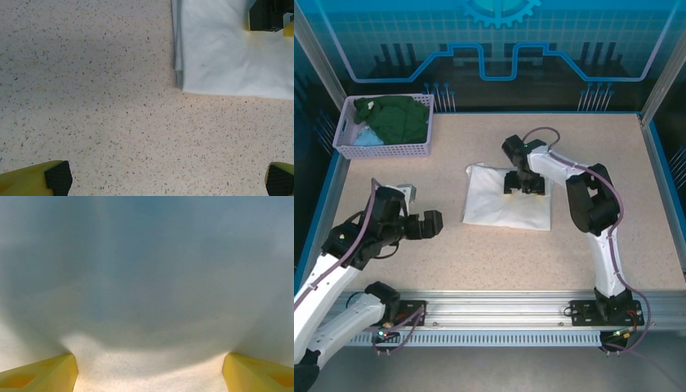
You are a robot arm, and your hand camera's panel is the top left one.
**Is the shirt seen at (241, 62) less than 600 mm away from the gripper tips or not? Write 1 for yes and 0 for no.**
1

